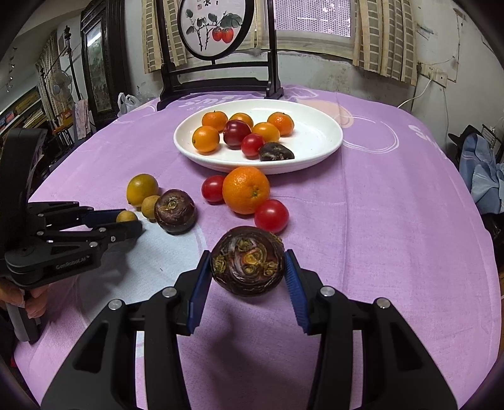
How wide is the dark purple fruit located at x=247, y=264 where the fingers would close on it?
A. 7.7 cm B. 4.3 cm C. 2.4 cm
B
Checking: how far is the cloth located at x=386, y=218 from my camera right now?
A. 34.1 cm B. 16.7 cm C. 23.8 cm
B
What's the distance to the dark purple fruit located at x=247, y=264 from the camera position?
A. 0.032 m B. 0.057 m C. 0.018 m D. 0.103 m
D
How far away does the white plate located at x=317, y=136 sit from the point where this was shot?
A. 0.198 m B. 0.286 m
B
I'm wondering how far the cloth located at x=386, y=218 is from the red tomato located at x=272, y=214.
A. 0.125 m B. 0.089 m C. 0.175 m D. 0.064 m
A
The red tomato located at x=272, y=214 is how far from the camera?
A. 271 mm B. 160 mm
B
